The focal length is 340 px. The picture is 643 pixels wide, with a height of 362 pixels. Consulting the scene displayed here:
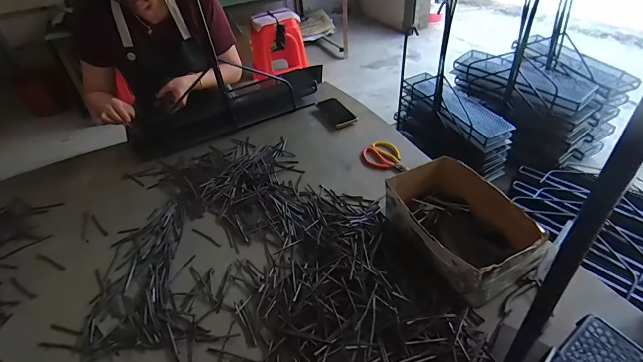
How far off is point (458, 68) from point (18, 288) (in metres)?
1.973

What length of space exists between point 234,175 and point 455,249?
599 millimetres

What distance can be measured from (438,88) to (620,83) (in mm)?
823

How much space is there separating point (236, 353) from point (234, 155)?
596 mm

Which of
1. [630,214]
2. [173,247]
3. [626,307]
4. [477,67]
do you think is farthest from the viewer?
[477,67]

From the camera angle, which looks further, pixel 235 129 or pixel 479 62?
pixel 479 62

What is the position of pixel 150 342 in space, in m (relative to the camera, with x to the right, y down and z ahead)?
(-0.315, 0.297, 0.626)

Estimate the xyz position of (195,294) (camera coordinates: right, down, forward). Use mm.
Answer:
(-258, 234, 699)

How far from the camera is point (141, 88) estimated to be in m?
1.140

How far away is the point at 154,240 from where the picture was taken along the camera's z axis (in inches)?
31.79

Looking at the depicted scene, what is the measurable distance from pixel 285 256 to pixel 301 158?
339mm

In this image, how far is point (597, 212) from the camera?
1.255m

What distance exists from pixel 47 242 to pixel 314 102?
0.853 metres

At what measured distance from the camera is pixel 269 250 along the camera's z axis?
30.42 inches

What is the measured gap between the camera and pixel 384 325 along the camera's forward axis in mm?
587

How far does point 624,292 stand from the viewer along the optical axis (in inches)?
40.81

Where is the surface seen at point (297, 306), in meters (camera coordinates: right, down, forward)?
(-0.045, 0.234, 0.636)

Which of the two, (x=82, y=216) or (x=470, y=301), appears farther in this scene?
(x=82, y=216)

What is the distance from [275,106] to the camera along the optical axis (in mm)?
1190

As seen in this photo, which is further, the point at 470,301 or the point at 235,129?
the point at 235,129

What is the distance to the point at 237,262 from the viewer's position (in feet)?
2.487

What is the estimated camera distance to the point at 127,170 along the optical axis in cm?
101.3

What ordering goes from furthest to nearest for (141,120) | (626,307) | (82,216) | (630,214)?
(630,214) → (141,120) → (82,216) → (626,307)
